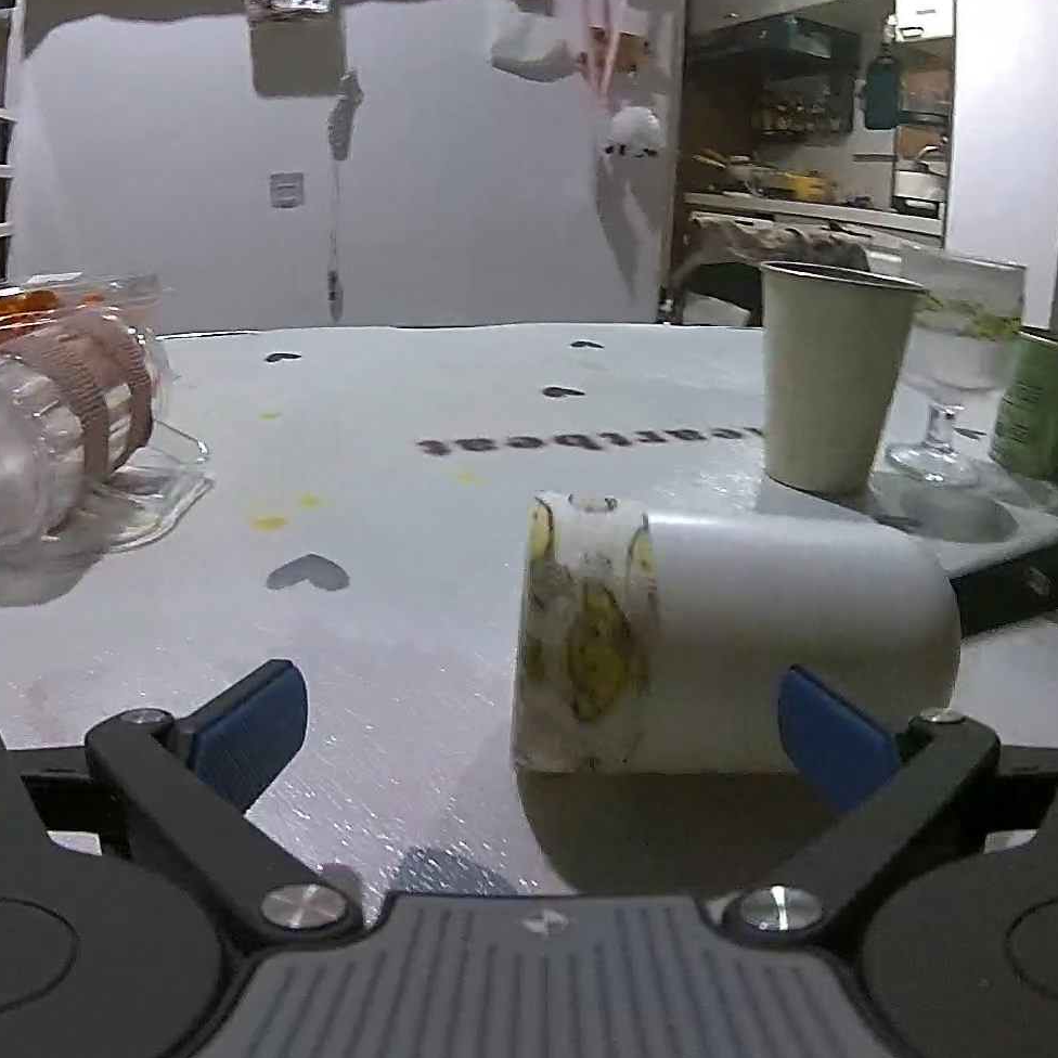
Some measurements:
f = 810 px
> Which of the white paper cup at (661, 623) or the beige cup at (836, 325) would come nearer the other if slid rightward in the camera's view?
The white paper cup.
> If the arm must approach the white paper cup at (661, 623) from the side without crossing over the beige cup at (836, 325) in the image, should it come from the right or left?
Left.
